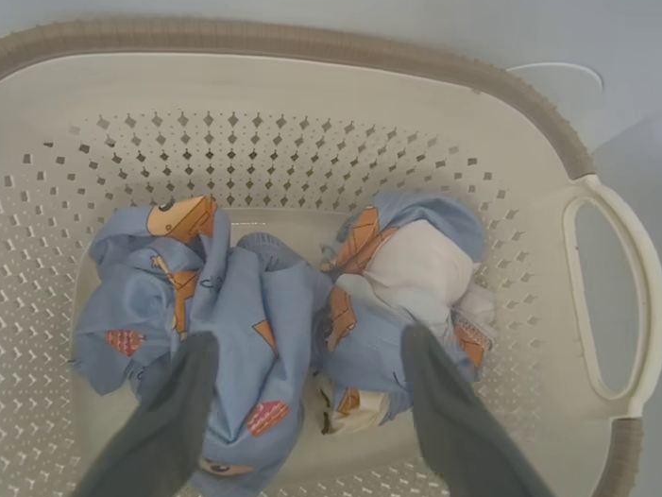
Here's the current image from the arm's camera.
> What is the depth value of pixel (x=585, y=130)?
32.9 cm.
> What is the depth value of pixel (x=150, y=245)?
24.6 cm.
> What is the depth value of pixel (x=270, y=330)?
21.4 cm.
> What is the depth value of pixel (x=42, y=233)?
22.6 cm.
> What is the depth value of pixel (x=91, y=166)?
24.0 cm.
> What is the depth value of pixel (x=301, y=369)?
21.1 cm.
